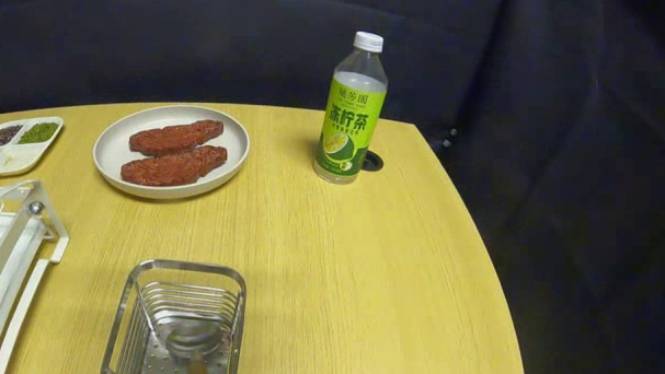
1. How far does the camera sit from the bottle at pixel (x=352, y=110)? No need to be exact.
40 cm.
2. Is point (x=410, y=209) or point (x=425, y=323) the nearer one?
Point (x=425, y=323).
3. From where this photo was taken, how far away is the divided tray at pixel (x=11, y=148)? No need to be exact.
36 cm.
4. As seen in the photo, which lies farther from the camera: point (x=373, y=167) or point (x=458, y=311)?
Point (x=373, y=167).
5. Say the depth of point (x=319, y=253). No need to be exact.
36 cm.
